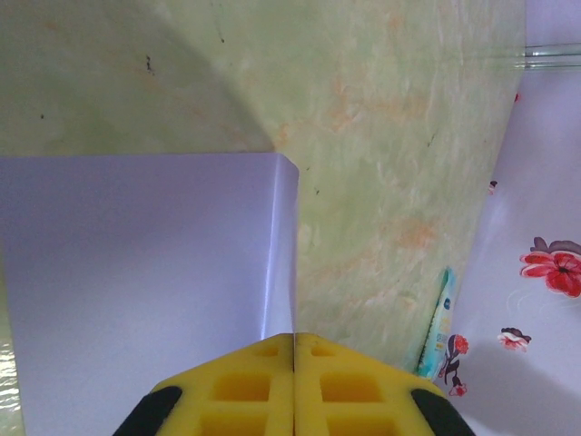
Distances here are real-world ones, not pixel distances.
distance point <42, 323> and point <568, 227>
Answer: Approx. 71.0 centimeters
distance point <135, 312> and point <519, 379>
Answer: Approx. 66.2 centimeters
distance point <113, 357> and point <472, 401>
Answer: Approx. 66.9 centimeters
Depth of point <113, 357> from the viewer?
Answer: Approx. 11.5 centimeters
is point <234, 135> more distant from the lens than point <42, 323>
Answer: Yes
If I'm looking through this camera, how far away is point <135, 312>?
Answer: Approx. 11.8 centimeters
